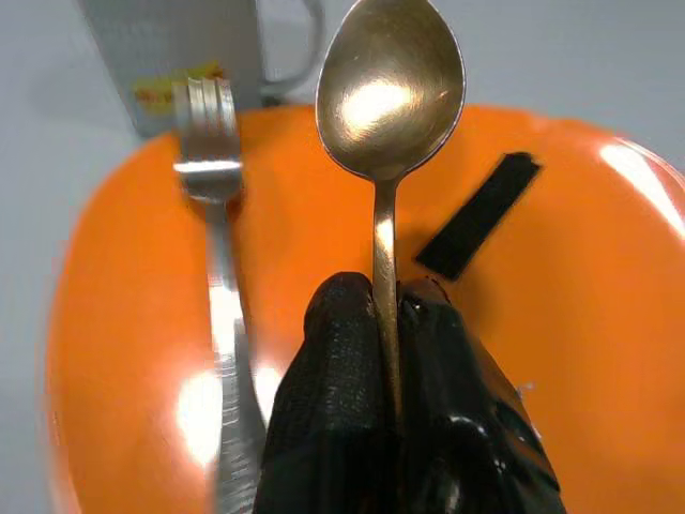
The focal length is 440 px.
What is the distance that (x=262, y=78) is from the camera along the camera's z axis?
0.679 ft

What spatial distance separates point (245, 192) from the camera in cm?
18.1

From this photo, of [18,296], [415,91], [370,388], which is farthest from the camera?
[18,296]

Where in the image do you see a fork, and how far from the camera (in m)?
[209, 139], 0.178 m

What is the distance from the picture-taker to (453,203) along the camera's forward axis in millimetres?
184

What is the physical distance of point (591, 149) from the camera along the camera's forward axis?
200mm

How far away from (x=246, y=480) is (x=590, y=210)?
167mm

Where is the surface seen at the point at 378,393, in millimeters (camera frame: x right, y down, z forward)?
(5, 20, 64)

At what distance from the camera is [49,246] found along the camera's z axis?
0.173m

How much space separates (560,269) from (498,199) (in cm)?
3.9

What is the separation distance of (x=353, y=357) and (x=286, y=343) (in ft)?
0.261

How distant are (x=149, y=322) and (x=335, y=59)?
0.104 m

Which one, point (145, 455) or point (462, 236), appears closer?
point (145, 455)

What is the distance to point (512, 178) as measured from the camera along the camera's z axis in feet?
0.634

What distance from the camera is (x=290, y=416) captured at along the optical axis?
0.062 m

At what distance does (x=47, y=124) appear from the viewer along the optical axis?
0.229 meters

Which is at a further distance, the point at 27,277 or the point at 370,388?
the point at 27,277

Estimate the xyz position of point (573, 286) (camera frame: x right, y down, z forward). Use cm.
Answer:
(8.5, 1.0, 16.2)

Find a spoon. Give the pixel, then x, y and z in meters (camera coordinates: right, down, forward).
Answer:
[392, 86], at (0.012, -0.047, 0.116)
